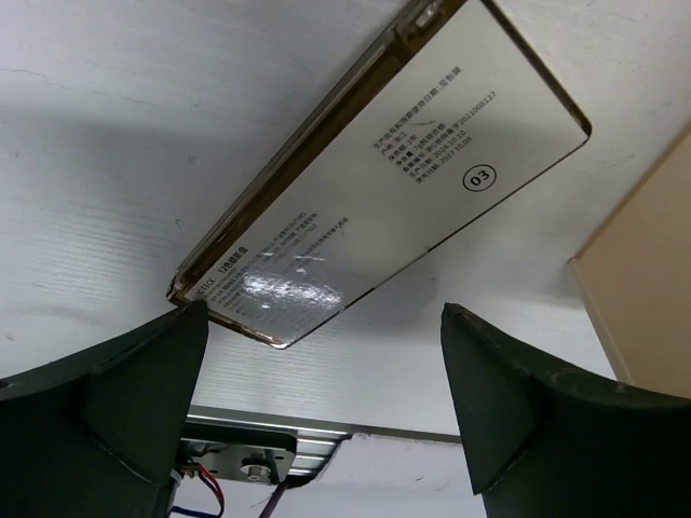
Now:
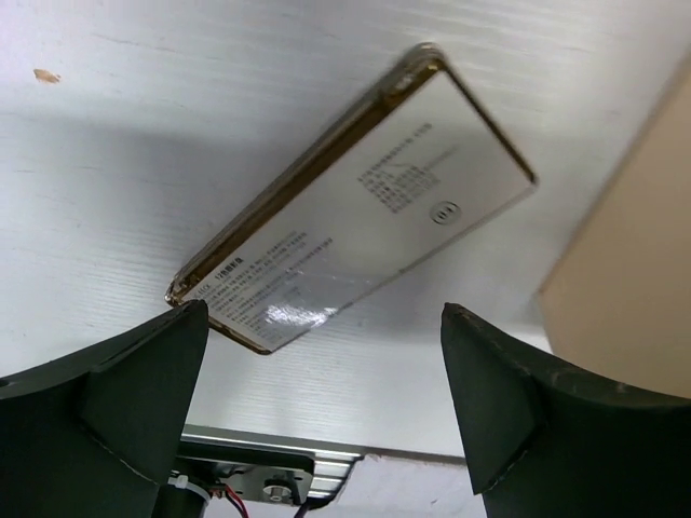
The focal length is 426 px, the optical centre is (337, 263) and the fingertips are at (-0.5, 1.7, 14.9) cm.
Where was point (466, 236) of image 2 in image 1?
[502, 203]
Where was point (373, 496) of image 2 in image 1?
[356, 475]
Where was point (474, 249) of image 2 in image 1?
[508, 216]
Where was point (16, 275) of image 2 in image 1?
out of view
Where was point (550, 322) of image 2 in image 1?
[585, 292]
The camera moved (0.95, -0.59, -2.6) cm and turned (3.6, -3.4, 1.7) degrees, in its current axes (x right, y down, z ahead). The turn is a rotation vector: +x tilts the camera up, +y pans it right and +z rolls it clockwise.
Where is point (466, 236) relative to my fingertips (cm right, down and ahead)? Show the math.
Match in image 1: (502, 203)
Lens distortion: small
Without the rotation = (502, 203) rotated by (-3.6, 3.4, -1.7) degrees = (529, 224)
Parallax in x = 529 - 466 = 63 px
Pixels from centre = 529 - 337 = 192 px
Depth = (focal length · move right - pixels from centre · move ahead) / parallax = (426 · 0.95 - 192 · (-2.6)) / 63 = (404.7 - (-499.2)) / 63 = 903.9 / 63 = 14.3 cm
Right of the camera = (x - centre x) · depth / focal length = (466 - 337) · 14.3 / 426 = 4.3 cm
Down from the camera = (y - centre y) · depth / focal length = (236 - 263) · 14.3 / 426 = -0.9 cm
Offset = (right, down, depth) - fingertips = (4.3, -0.9, 14.3) - (-0.5, 1.7, 14.9) = (4.8, -2.6, -0.6) cm
Is that point where the fingertips would close? no
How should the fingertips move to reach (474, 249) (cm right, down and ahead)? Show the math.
Match in image 1: (508, 216)
Lens distortion: small
Without the rotation = (508, 216) rotated by (-3.6, 3.4, -1.7) degrees = (536, 237)
Parallax in x = 536 - 474 = 62 px
Pixels from centre = 536 - 337 = 199 px
Depth = (focal length · move right - pixels from centre · move ahead) / parallax = (426 · 0.95 - 199 · (-2.6)) / 62 = (404.7 - (-517.4)) / 62 = 922.1 / 62 = 14.9 cm
Right of the camera = (x - centre x) · depth / focal length = (474 - 337) · 14.9 / 426 = 4.8 cm
Down from the camera = (y - centre y) · depth / focal length = (249 - 263) · 14.9 / 426 = -0.5 cm
Offset = (right, down, depth) - fingertips = (4.8, -0.5, 14.9) - (-0.5, 1.7, 14.9) = (5.3, -2.2, 0.0) cm
Is that point where the fingertips would close? no
